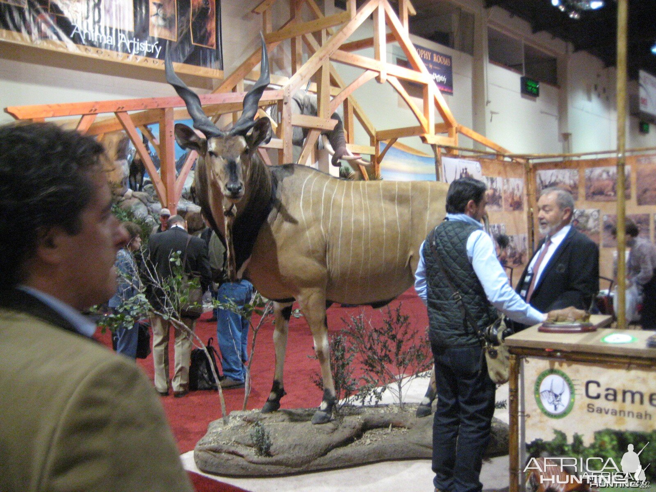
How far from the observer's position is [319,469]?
3768 millimetres

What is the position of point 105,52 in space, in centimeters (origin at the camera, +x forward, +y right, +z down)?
(902, -342, -298)

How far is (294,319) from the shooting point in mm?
8930

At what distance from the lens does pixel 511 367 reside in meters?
2.50

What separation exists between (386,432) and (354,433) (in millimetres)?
274

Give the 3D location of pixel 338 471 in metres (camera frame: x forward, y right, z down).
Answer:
(3.78, 0.07, 1.46)

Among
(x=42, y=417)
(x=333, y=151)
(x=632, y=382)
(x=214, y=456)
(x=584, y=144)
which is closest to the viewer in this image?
(x=42, y=417)

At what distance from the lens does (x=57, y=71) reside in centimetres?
884

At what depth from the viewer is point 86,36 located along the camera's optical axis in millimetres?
8734

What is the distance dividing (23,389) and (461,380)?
2.53 m

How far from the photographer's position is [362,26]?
44.7 feet

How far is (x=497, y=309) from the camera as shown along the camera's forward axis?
3.31 metres

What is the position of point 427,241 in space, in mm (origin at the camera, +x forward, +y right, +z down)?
(3137, 536, -23)

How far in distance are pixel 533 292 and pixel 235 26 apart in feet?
31.5

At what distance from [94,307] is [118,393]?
13.7 feet

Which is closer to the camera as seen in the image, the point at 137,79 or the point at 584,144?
the point at 137,79

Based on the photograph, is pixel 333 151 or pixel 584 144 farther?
pixel 584 144

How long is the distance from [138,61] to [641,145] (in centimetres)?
2020

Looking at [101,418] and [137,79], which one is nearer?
[101,418]

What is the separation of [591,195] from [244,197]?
3936 millimetres

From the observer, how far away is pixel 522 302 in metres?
2.83

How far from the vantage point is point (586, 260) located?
324 cm

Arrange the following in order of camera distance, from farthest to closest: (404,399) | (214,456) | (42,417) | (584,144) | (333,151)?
1. (584,144)
2. (333,151)
3. (404,399)
4. (214,456)
5. (42,417)
